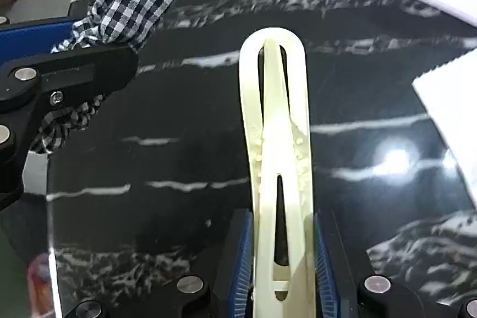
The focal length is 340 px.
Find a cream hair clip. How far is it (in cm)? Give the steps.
Pixel: (277, 171)
Opposite edges: (252, 204), (313, 200)
Size in the image = sqrt((313 - 252)^2 + (204 - 200)^2) = 61 px
Physical size: about 2.1 cm
Depth = focal length * physical size / size in the image = 340 * 2.1 / 61 = 11.7 cm
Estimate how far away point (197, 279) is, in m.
0.077
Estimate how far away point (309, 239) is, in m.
0.109
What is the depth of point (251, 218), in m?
0.109
